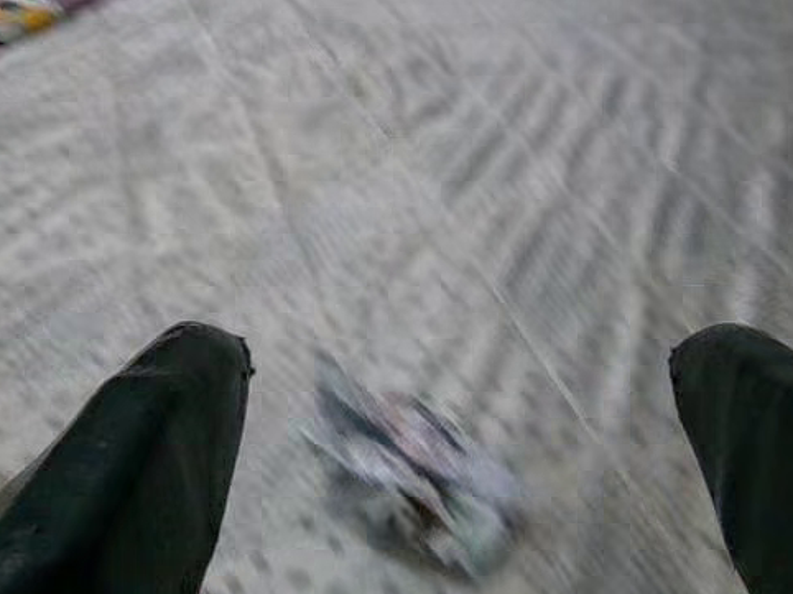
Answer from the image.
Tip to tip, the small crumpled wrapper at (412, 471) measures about 10.3 centimeters.
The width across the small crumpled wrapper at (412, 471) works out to 6.2 centimeters.
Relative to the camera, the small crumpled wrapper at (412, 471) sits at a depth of 27.2 centimeters.
